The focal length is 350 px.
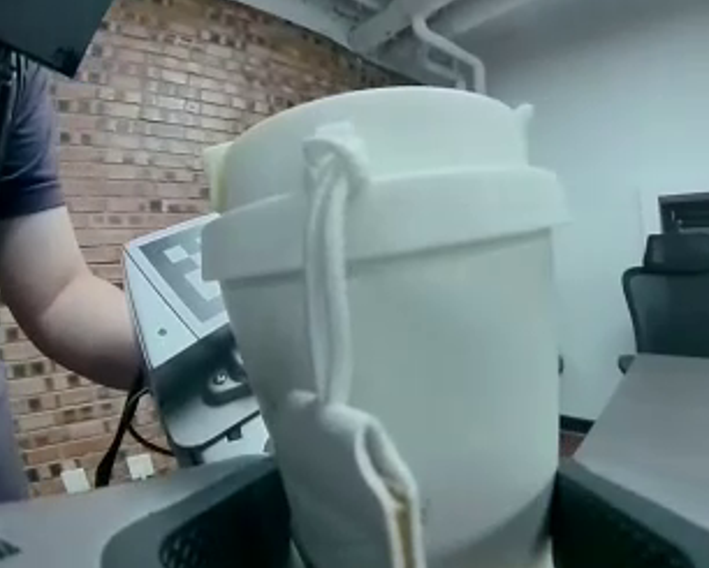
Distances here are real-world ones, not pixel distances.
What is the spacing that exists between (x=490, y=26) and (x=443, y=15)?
0.473 metres

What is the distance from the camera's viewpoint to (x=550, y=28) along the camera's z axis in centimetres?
160.1

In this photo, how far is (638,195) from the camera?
1.354 meters

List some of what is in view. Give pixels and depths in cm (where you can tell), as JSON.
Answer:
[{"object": "string", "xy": [325, 272]}, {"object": "cup", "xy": [404, 437], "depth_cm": 5.7}]

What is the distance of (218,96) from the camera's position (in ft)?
4.575

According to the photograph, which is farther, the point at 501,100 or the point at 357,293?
the point at 501,100

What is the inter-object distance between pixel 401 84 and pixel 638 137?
1476mm

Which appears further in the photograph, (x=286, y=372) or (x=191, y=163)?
(x=191, y=163)

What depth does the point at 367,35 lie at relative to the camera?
68.23 inches

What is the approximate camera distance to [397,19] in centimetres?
156.3

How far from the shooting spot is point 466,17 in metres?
1.500

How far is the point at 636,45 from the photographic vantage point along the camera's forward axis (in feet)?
4.051

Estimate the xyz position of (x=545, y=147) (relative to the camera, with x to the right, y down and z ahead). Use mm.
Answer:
(1083, -808, 1735)

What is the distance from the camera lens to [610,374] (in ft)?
5.025

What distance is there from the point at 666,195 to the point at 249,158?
194.7 cm

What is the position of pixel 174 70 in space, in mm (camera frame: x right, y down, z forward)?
(-765, -854, 1269)

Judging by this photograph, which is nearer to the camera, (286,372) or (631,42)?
(286,372)

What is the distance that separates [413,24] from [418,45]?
263 millimetres
